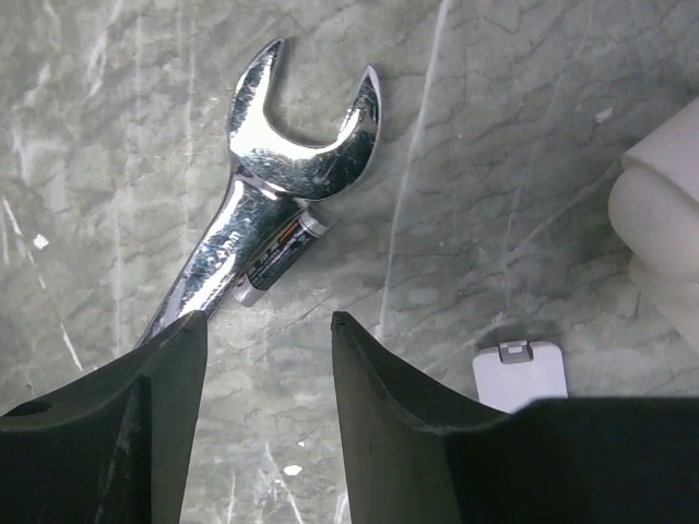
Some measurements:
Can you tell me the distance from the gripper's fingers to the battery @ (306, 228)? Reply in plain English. 0.032 m.
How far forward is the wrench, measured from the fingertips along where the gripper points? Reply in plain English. Around 0.035 m forward.
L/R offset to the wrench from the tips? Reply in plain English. About 0.006 m to the right.
